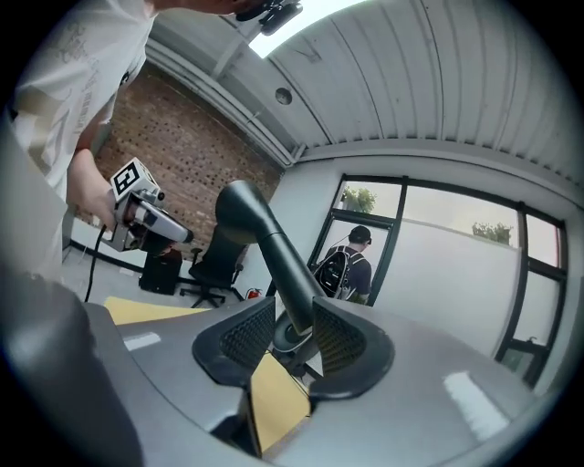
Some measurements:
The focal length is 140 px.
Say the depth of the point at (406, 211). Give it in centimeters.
approx. 137.3 centimeters
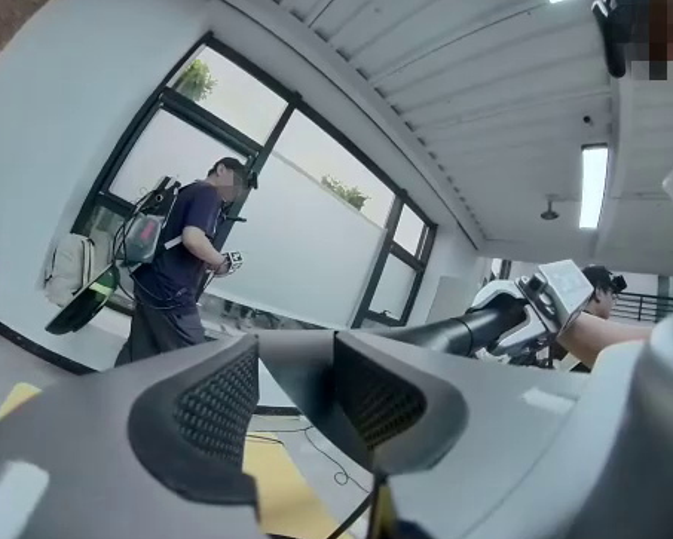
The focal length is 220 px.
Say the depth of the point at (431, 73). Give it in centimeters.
approx. 128.2 centimeters
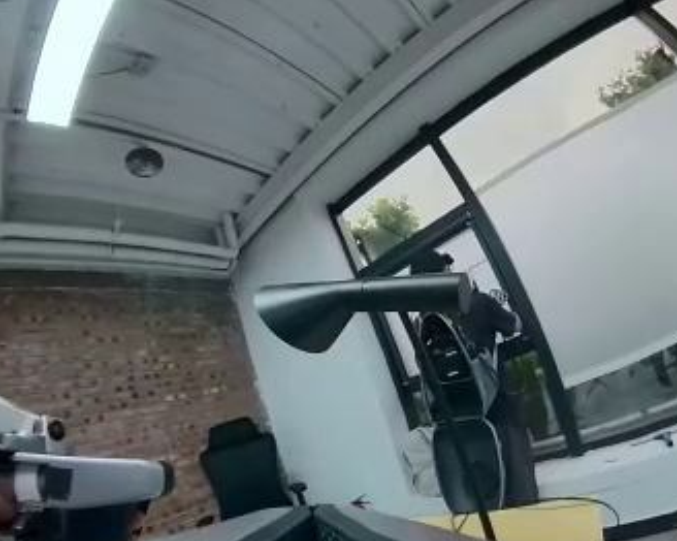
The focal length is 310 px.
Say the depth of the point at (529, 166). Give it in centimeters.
approx. 170.7 centimeters
